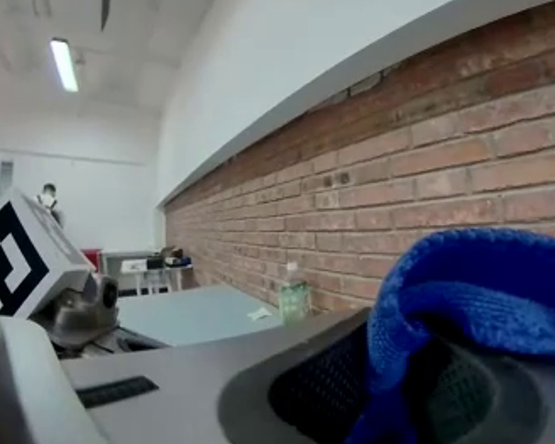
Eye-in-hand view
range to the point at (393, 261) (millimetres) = 545
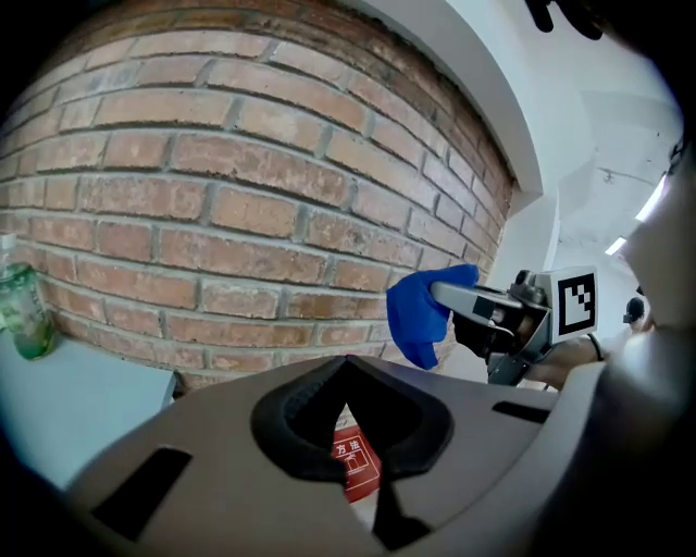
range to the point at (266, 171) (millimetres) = 169
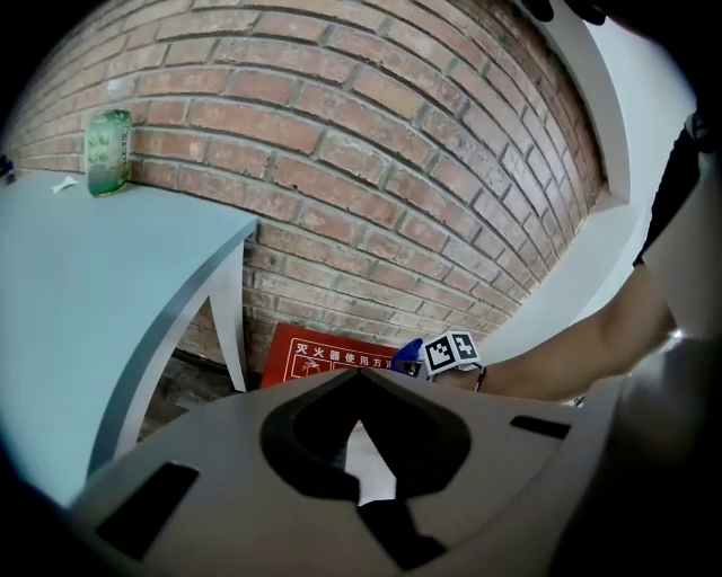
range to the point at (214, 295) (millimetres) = 267
